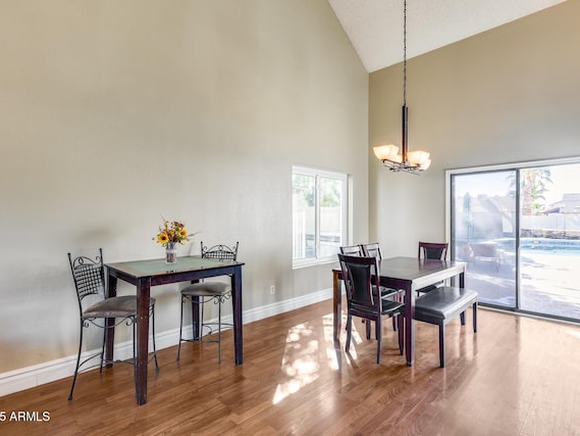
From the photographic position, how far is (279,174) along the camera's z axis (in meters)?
4.53

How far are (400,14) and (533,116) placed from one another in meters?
2.49

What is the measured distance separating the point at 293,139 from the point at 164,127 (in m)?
1.88

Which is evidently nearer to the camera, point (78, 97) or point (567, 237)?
point (78, 97)

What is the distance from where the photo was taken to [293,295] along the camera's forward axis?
477 centimetres

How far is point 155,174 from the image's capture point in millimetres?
3375

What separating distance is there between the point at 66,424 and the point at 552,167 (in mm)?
5710

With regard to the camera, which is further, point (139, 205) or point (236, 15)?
point (236, 15)

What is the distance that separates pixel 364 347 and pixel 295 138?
2977 mm

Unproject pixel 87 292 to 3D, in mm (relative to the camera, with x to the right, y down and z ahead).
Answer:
(-1810, 666, 2948)

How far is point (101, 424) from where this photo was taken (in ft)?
7.19

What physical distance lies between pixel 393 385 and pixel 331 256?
3005mm

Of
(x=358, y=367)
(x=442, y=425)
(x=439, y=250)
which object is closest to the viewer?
(x=442, y=425)

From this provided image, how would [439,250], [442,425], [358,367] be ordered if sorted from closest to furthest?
[442,425] < [358,367] < [439,250]

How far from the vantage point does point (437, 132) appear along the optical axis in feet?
16.8

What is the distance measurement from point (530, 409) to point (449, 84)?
4544mm

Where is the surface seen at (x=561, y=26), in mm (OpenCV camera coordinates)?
(3479, -2458, 3955)

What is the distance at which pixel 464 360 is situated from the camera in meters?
2.97

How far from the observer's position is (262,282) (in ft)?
14.3

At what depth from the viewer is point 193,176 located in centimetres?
366

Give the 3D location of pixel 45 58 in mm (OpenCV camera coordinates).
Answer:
(-2035, -1326, 2763)

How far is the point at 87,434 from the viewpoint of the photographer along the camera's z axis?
210cm

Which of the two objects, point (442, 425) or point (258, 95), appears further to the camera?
point (258, 95)
